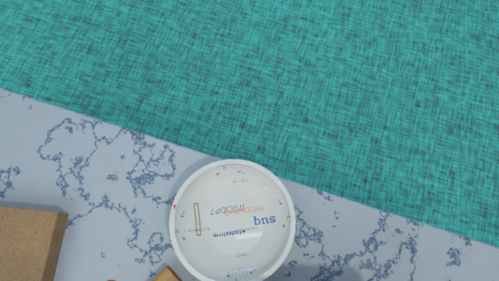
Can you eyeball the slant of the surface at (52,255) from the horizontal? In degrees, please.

90

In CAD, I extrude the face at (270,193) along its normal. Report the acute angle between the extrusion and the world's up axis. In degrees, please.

45

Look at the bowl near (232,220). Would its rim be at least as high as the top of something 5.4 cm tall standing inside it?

No.

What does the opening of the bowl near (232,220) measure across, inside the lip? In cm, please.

12.0

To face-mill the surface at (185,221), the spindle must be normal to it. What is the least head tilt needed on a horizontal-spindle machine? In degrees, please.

44

